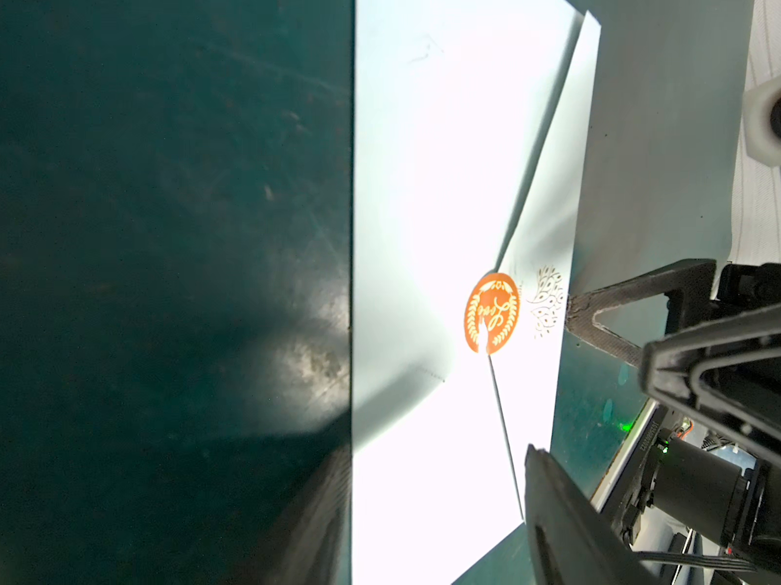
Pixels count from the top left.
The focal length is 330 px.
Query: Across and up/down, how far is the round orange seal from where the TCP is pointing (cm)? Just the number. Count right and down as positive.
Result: 2, -2
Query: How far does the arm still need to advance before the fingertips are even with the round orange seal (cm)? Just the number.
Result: 5
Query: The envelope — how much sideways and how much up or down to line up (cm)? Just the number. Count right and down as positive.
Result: 1, -10
